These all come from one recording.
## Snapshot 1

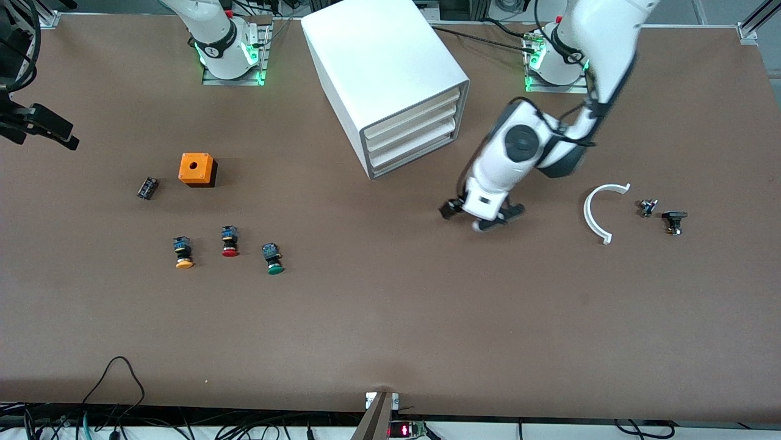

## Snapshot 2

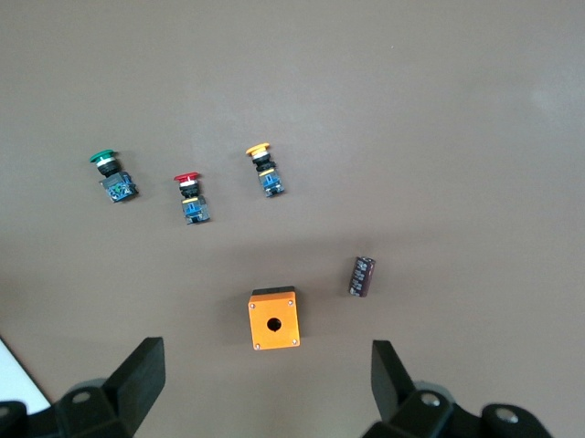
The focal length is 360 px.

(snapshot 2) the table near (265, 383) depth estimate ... 24.3 inches
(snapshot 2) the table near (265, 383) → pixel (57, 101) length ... 22.8 inches
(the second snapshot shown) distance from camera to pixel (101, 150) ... 22.2 inches
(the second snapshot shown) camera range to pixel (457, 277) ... 23.5 inches
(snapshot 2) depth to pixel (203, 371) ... 24.2 inches
